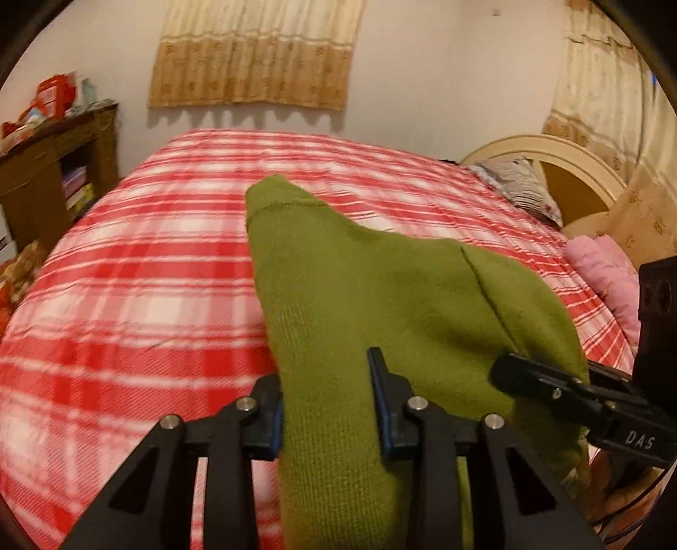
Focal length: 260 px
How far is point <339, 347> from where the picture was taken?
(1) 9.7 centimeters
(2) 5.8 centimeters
1
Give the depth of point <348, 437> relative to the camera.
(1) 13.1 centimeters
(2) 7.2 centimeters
2
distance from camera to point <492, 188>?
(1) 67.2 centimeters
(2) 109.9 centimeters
2
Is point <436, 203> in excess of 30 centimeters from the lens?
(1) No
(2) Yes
2
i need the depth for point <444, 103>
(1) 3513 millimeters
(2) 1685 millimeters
2
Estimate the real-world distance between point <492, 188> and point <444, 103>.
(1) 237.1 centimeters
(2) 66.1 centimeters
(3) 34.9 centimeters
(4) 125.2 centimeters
4
